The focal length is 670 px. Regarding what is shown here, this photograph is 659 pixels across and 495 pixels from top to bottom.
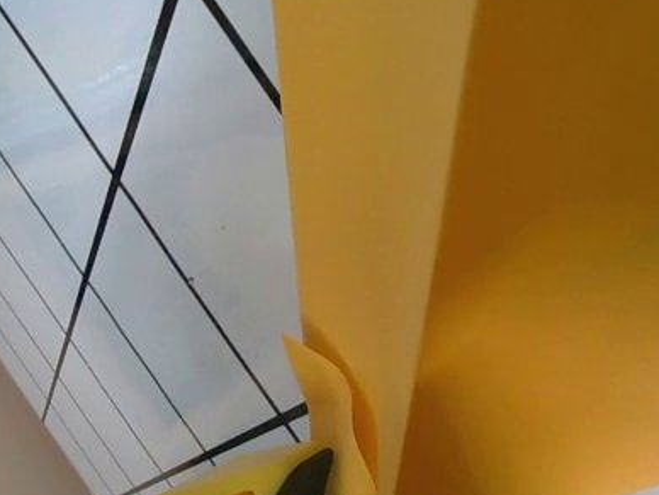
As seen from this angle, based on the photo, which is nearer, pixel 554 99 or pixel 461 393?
pixel 554 99

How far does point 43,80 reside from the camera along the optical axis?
24.5 cm

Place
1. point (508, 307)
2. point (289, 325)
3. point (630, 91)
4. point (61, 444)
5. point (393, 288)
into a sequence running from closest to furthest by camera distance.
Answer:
1. point (630, 91)
2. point (508, 307)
3. point (393, 288)
4. point (289, 325)
5. point (61, 444)

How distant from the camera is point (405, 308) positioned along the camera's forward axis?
0.445ft

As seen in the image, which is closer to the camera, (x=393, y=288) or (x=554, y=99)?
(x=554, y=99)

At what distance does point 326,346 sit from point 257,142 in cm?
5.4

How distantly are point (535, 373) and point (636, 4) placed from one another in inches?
2.41

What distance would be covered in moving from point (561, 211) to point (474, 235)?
0.016 metres

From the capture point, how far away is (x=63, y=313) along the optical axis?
0.384 meters

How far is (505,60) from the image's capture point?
9.7cm

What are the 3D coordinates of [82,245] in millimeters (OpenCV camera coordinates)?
(-108, 0, 300)

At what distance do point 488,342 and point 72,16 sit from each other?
0.159m

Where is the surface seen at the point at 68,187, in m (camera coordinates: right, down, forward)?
(-0.104, -0.023, 0.277)

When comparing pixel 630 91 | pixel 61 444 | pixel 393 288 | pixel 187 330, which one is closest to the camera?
pixel 630 91

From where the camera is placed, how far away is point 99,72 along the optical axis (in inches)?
8.22

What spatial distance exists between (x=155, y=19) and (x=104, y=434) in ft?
1.196

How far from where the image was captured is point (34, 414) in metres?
0.684

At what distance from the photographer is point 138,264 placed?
0.848ft

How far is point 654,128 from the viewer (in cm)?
8.8

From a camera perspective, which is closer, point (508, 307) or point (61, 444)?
point (508, 307)

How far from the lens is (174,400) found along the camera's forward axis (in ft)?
1.010

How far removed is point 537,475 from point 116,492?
1.633 ft

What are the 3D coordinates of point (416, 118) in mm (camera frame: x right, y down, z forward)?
(15, -22, 116)
